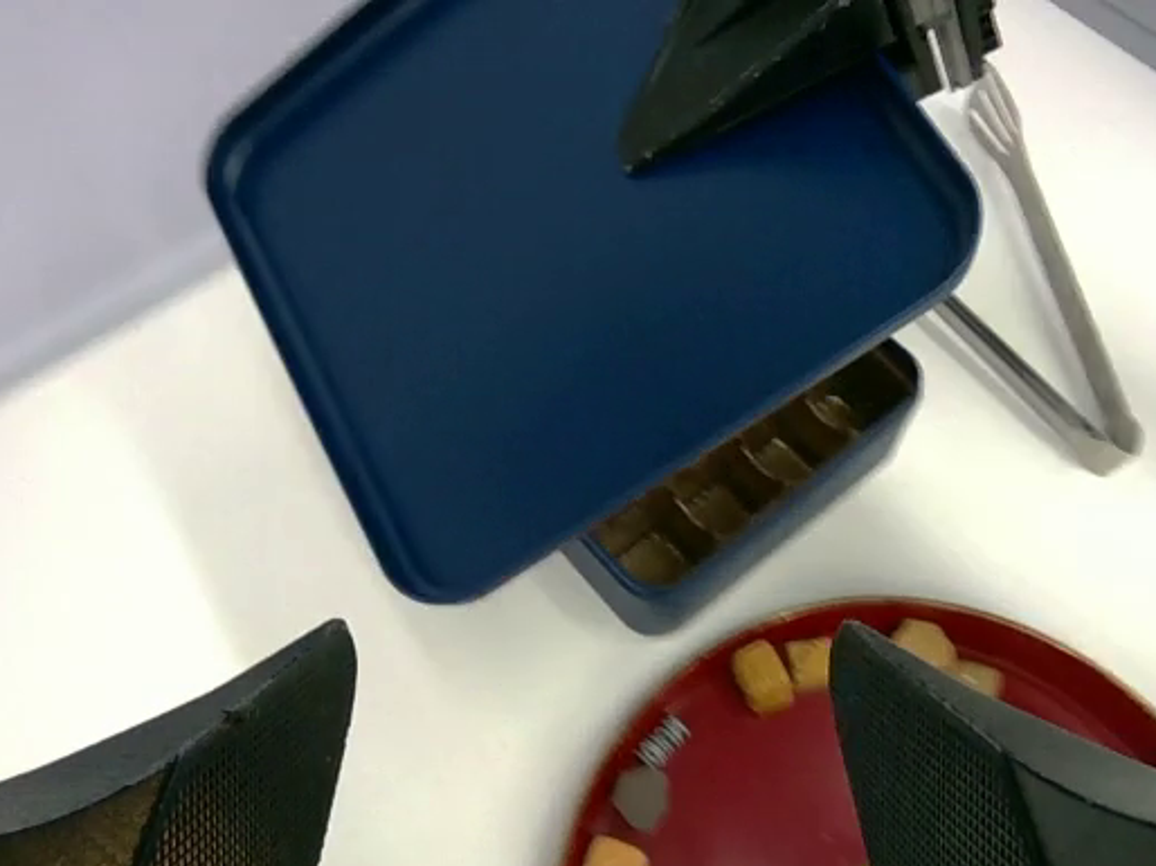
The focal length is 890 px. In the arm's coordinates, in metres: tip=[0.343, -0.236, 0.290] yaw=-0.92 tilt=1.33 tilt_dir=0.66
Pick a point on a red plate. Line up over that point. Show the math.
Red plate: pixel (756, 849)
Going straight down, the gripper lands at: (615, 847)
Offset right in the picture ≈ 0.062 m
Offset up in the picture ≈ 0.001 m
Picture right, in the arm's axes = (cos(yaw), sin(yaw)) = (cos(-0.92), sin(-0.92)) = (0.606, -0.796)
Picture up, in the arm's axes = (-sin(yaw), cos(yaw)) = (0.796, 0.606)
Move = offset right × picture right + offset up × picture up = 0.062 × (0.606, -0.796) + 0.001 × (0.796, 0.606) = (0.038, -0.049) m
Target = tip + move = (0.343, -0.236) + (0.038, -0.049) = (0.381, -0.285) m
Length of the move = √(0.038² + (-0.049)²) = 0.062 m
Lined up to begin with (within 0.02 m)? 0.062 ≥ 0.02, so no
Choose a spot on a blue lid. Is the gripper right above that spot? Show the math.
Blue lid: pixel (516, 327)
Going straight down, the gripper lands at: (615, 847)
Offset right in the picture ≈ -0.025 m
Offset up in the picture ≈ 0.122 m
Picture right, in the arm's axes = (cos(yaw), sin(yaw)) = (cos(-0.92), sin(-0.92)) = (0.606, -0.796)
Picture up, in the arm's axes = (-sin(yaw), cos(yaw)) = (0.796, 0.606)
Move = offset right × picture right + offset up × picture up = -0.025 × (0.606, -0.796) + 0.122 × (0.796, 0.606) = (0.082, 0.094) m
Target = tip + move = (0.343, -0.236) + (0.082, 0.094) = (0.425, -0.142) m
Length of the move = √(0.082² + 0.094²) = 0.125 m
Lined up (within 0.02 m)? 0.125 ≥ 0.02, so no
